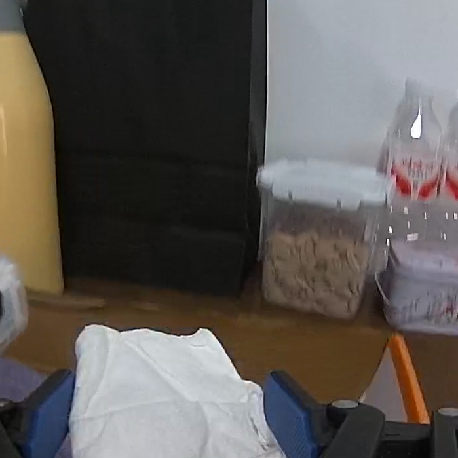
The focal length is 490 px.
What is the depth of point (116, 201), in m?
0.494
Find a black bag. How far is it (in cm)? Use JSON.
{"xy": [151, 56], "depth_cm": 43.3}
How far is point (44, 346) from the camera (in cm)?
33.8
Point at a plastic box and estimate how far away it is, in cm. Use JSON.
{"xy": [322, 208], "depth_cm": 40.7}
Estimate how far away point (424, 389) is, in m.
0.332
